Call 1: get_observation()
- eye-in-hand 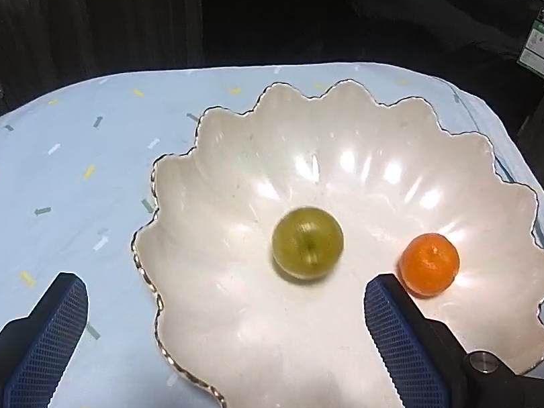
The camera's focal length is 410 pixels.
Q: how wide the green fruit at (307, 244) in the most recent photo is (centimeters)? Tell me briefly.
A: Roughly 4.7 cm.
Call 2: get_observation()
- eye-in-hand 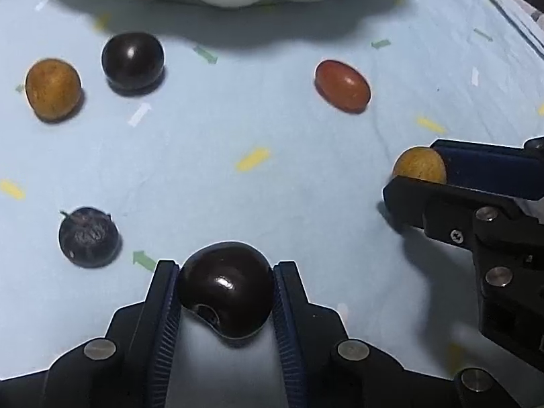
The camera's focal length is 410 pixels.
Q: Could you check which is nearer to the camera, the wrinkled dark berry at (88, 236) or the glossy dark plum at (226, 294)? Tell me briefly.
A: the glossy dark plum
